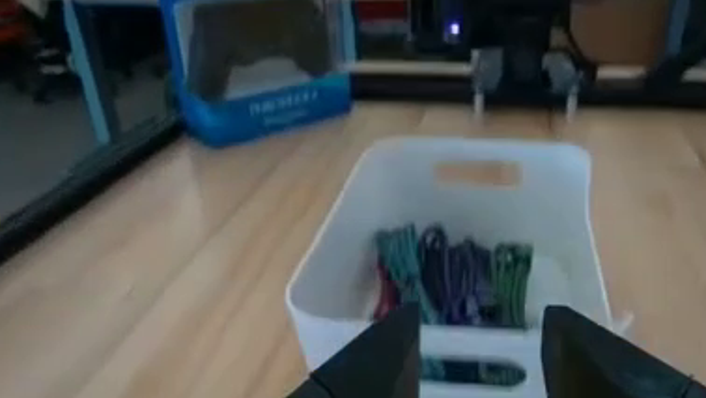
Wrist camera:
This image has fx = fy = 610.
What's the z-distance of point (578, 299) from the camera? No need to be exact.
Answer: Point (578, 299) sits about 330 mm away.
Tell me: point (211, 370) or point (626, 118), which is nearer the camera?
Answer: The nearer one is point (211, 370).
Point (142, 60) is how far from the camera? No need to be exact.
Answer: Roughly 4021 mm from the viewpoint.
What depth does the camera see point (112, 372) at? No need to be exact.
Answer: Looks like 340 mm.
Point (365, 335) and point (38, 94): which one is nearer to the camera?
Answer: Point (365, 335) is nearer.
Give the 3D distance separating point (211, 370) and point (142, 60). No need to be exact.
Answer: Estimated: 3994 mm.
